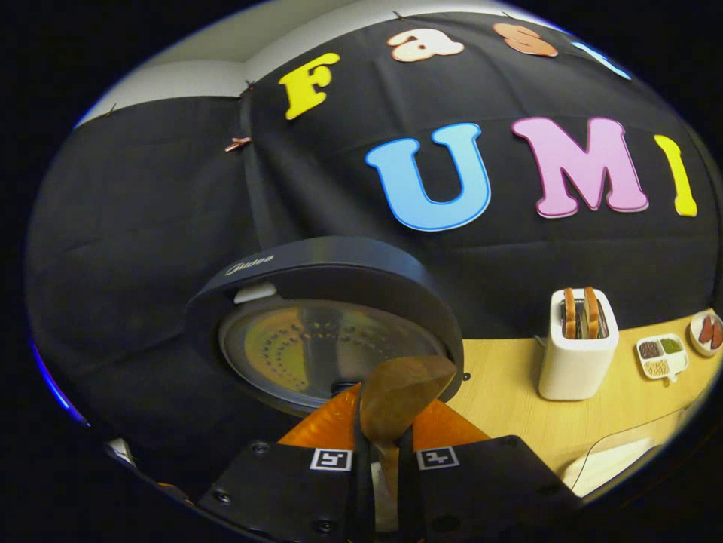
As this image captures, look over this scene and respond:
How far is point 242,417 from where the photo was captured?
814mm

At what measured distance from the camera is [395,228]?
675 mm

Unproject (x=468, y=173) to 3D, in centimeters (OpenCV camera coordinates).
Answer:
(26.4, -28.4, 52.1)

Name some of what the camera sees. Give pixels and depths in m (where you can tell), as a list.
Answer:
- white toaster (577,347): 0.232 m
- lid (326,332)
- small plate (709,332)
- spoon (400,392): 0.085 m

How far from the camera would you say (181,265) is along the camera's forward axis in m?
0.772

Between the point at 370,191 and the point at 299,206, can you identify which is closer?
the point at 370,191

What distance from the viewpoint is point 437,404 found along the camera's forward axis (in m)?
0.100

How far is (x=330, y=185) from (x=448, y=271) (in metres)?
0.453

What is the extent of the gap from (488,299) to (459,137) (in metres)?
0.491

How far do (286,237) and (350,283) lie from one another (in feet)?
2.513

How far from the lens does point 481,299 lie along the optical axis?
568mm

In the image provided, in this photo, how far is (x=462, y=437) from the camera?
68 mm

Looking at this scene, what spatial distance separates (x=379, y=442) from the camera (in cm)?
8.0

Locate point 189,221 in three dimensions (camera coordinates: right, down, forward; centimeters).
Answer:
(-74.9, -24.8, 82.2)

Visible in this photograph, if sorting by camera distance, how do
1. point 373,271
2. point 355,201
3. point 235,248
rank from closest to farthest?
point 373,271, point 355,201, point 235,248

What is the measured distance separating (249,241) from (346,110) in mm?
642

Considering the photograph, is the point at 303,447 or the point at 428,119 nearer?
the point at 303,447

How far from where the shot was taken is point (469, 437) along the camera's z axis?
66 mm
